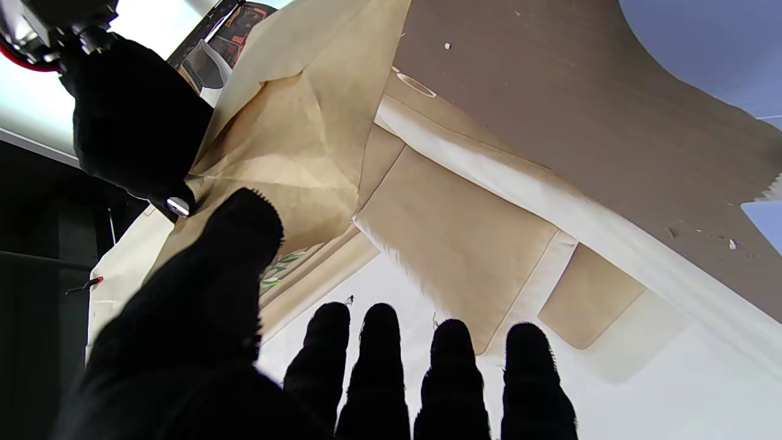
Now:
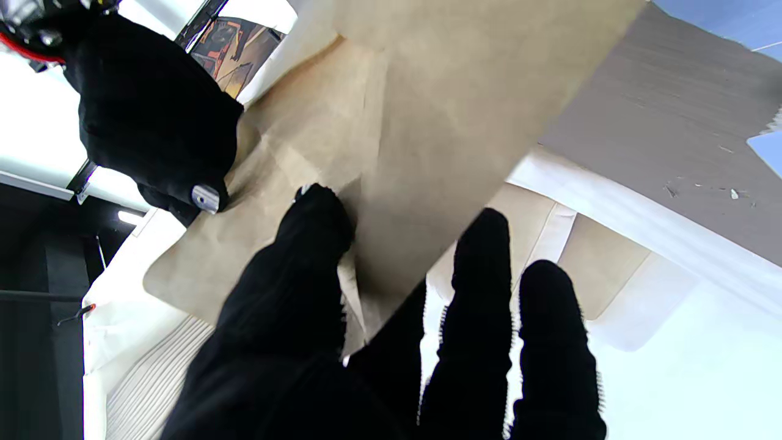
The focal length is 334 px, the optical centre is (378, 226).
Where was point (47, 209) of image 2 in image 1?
[63, 178]
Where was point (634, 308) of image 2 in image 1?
[624, 343]
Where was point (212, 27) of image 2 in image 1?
[239, 12]
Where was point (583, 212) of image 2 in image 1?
[584, 242]
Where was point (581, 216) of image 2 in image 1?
[582, 245]
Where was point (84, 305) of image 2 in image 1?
[92, 277]
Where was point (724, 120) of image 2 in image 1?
[727, 176]
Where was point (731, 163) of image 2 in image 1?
[731, 216]
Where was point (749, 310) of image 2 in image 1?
[737, 358]
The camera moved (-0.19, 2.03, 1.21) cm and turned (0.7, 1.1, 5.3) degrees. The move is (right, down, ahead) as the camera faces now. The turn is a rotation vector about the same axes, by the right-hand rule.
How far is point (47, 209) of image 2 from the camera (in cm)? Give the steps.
In image 1: (63, 178)
Lens distortion: small
Corrected for the turn = (63, 178) rotated by (-0.7, -1.1, -5.3) degrees = (48, 211)
Parallax in y = 211 − 209 = 2 px, too small to triangulate
Estimated depth ≈ 306.5 cm
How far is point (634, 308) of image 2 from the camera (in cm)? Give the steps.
In image 1: (624, 343)
Lens distortion: small
Corrected for the turn = (624, 343) rotated by (-0.7, -1.1, -5.3) degrees = (625, 323)
Parallax in y = 323 − 308 = 15 px
Pixels from centre = 323 − 226 = 97 px
Depth = (focal length × move down − pixels from centre × move ahead) ÷ parallax = (334 × 2.03 − 97 × 1.21) ÷ 15 = (678.02 − 117.37) ÷ 15 = 560.65 ÷ 15 = 37.4 cm
